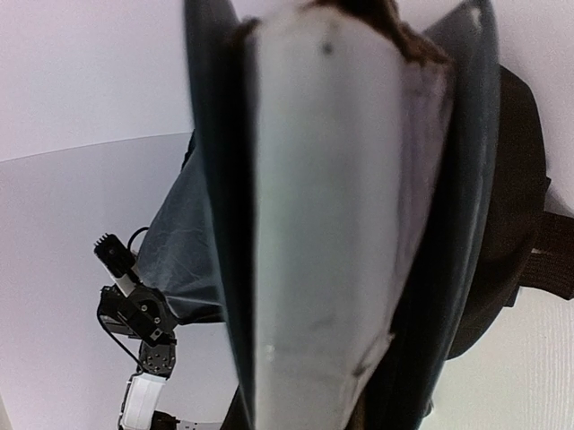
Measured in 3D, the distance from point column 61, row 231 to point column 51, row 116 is 321 mm.
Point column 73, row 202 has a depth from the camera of 739 mm.
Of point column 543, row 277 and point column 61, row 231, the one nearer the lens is point column 543, row 277.
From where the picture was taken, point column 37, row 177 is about 719 mm away.
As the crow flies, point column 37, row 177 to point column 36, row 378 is 595 mm.
